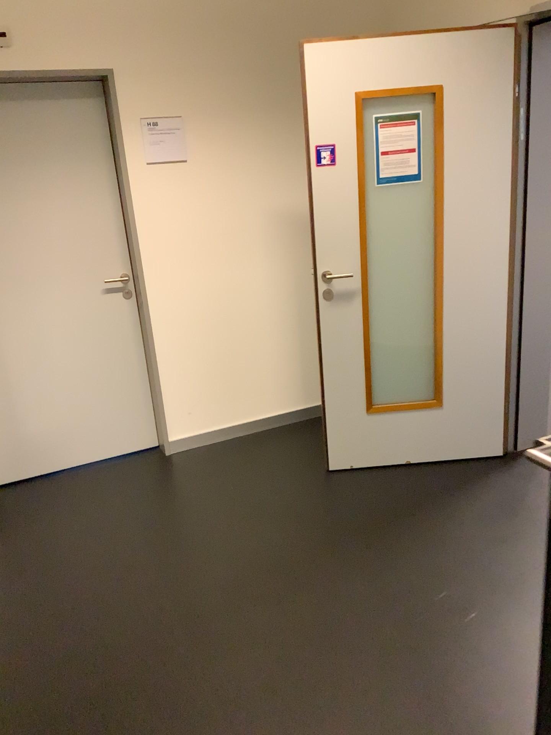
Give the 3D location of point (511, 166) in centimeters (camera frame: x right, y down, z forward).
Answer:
(107, -87, 276)

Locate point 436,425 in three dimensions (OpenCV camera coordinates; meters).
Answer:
(0.82, 0.33, 3.09)

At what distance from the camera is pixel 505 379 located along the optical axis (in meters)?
3.03

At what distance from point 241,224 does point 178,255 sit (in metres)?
0.40

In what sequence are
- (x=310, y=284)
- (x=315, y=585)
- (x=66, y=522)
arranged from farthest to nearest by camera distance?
(x=310, y=284) → (x=66, y=522) → (x=315, y=585)

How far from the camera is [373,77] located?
261 centimetres

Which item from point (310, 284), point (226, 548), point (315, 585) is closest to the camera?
point (315, 585)

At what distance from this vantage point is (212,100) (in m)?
3.15

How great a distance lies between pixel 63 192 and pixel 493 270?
84.4 inches

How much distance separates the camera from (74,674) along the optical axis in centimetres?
194

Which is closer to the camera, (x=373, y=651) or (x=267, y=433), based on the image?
(x=373, y=651)

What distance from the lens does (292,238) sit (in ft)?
11.6

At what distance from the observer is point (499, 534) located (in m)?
2.48

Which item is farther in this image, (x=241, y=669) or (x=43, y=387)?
(x=43, y=387)

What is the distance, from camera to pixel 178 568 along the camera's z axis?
2438mm

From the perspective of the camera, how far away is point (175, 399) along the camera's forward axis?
3.46 m

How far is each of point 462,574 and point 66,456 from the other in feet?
7.18

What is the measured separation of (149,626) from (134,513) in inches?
31.9

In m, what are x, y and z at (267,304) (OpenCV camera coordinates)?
(-0.04, -0.32, 3.56)

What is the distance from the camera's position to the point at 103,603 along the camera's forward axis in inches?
89.3

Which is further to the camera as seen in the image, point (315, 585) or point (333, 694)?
point (315, 585)

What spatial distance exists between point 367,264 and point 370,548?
1.27m

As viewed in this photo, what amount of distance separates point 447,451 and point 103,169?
7.49ft
